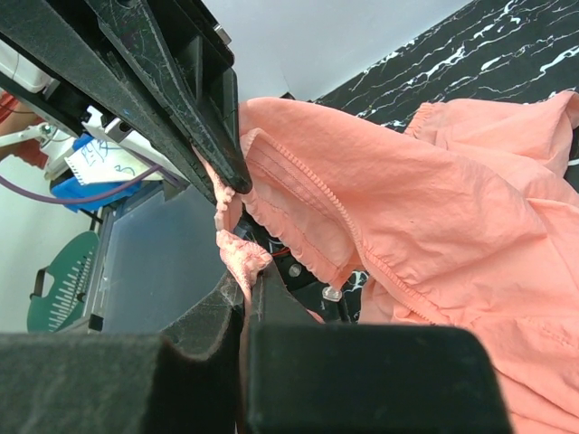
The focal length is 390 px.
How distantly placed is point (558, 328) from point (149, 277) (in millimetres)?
654

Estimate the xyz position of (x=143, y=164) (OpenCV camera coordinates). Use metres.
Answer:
(-0.308, -0.111, 0.813)

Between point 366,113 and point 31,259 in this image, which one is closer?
point 366,113

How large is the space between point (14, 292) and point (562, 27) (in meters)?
2.491

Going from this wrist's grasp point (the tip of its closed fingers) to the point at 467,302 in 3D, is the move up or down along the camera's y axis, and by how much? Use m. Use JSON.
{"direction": "down", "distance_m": 0.058}

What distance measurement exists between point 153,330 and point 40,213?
2.145m

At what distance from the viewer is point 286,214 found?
0.743 ft

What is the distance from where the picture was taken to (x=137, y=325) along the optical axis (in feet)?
2.276

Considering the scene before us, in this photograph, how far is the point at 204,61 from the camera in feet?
0.588

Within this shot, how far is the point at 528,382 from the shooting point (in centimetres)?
30.7

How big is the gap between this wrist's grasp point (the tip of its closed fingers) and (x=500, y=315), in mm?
274

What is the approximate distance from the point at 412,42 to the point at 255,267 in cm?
64.1

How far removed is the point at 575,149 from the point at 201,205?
59.2 centimetres

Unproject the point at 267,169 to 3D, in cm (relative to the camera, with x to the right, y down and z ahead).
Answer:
(-1.2, -2.5, 20.6)

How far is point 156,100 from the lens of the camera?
0.469 ft

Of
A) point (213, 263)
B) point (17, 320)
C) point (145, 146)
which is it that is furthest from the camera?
point (17, 320)

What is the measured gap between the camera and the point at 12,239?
215.5 cm

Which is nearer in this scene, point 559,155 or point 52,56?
point 52,56

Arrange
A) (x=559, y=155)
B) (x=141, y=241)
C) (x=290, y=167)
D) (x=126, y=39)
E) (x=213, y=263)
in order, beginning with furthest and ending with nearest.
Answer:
(x=141, y=241), (x=213, y=263), (x=559, y=155), (x=290, y=167), (x=126, y=39)

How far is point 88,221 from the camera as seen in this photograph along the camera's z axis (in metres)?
2.553

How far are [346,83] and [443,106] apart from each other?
0.719 feet

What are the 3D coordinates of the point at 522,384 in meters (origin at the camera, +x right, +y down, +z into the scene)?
(0.184, 0.133, 0.313)

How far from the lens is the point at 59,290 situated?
1292mm

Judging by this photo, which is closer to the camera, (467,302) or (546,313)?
(546,313)

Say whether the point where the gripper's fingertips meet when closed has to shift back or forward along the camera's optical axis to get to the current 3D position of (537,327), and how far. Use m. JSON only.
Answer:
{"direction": "forward", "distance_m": 0.154}

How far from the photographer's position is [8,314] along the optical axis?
1.988m

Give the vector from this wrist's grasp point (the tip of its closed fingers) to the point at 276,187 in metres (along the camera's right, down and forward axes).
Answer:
(0.006, -0.035, 0.067)
